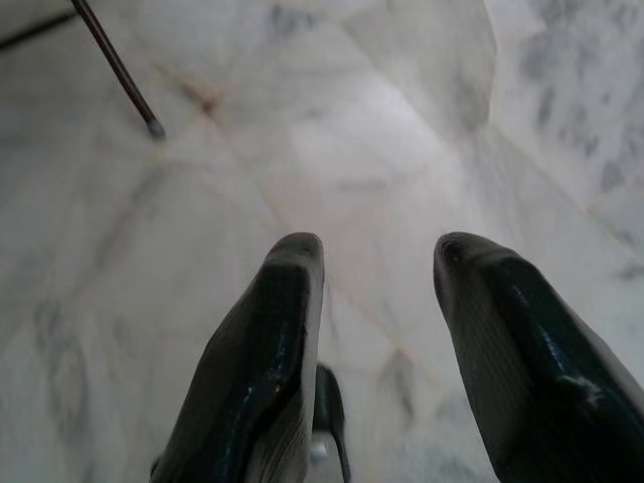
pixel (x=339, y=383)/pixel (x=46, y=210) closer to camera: Pixel (x=339, y=383).
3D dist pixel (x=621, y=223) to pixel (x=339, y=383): 53 cm.
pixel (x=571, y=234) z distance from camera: 67 cm.
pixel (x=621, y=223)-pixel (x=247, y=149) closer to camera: Pixel (x=621, y=223).
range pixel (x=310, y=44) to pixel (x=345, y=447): 75 cm.
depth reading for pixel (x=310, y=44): 83 cm.
